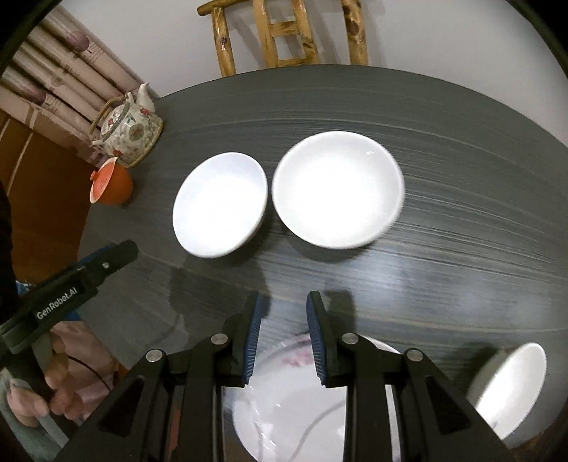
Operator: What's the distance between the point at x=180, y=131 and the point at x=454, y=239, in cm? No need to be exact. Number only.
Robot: 44
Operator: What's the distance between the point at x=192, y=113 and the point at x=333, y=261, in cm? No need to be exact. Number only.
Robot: 36
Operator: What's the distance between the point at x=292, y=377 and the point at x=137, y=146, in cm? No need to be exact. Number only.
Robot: 44
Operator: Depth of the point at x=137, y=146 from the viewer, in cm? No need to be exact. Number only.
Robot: 32
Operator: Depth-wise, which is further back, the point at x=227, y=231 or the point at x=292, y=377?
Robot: point at x=227, y=231
